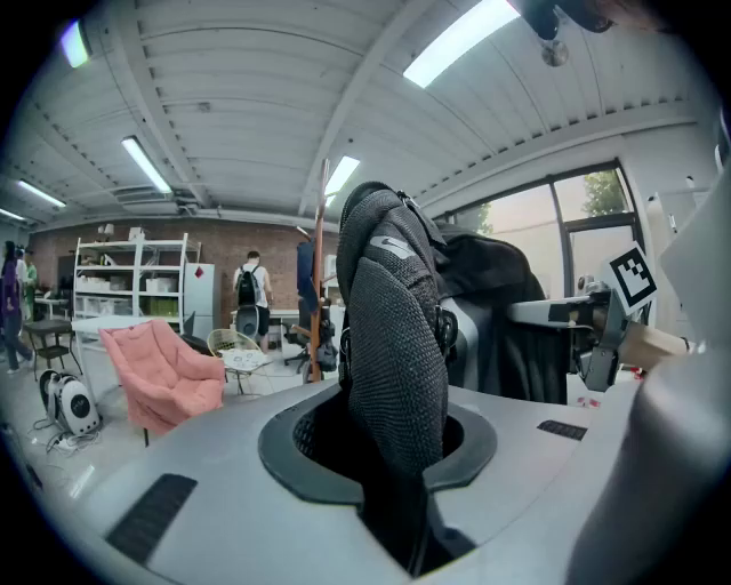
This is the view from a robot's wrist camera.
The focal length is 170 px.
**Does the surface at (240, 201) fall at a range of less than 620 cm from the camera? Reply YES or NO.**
YES.

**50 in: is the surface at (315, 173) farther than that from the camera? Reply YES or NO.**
YES.

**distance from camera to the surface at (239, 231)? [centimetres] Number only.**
290

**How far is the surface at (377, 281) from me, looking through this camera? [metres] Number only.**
0.07

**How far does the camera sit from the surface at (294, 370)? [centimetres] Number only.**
218

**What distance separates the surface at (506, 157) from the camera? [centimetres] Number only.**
149

